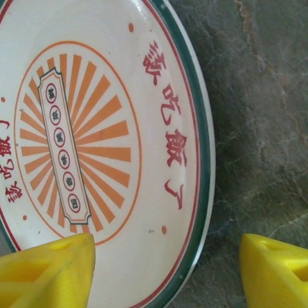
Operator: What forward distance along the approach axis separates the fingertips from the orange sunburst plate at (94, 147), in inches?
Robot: Approx. 1.8 inches.
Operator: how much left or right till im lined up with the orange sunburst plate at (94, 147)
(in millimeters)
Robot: Roughly 37 millimeters to the left for the orange sunburst plate at (94, 147).
